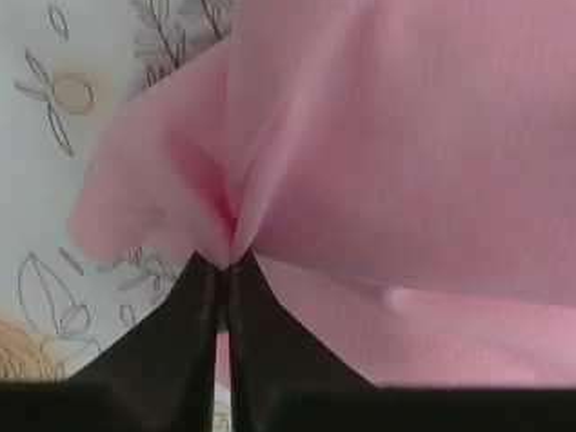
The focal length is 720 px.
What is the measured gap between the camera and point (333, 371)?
0.086 metres

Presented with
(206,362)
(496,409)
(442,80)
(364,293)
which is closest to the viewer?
(496,409)

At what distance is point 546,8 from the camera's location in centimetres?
11.6

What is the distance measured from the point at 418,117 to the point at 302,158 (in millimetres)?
22

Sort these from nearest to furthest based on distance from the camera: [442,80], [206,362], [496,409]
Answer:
1. [496,409]
2. [206,362]
3. [442,80]

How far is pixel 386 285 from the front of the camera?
14.6 cm

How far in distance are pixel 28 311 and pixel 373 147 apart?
0.095m

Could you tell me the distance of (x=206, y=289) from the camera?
0.380ft

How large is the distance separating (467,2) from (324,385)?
0.068m

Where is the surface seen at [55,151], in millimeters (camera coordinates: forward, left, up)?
(143, 48, 13)

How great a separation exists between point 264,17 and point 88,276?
0.078 meters

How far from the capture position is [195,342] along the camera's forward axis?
3.65 inches

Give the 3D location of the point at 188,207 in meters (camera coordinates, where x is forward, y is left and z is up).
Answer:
(0.133, 0.019, 0.002)

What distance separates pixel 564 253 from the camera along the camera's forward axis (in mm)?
135

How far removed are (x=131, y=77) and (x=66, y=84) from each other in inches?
0.54

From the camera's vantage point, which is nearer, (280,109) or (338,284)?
(280,109)

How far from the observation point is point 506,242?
0.446ft

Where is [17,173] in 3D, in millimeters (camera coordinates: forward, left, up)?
(147, 57, 9)

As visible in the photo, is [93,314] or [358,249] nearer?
[358,249]

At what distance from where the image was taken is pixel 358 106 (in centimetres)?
12.6

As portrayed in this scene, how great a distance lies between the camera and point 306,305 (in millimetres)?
153

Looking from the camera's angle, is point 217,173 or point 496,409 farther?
point 217,173
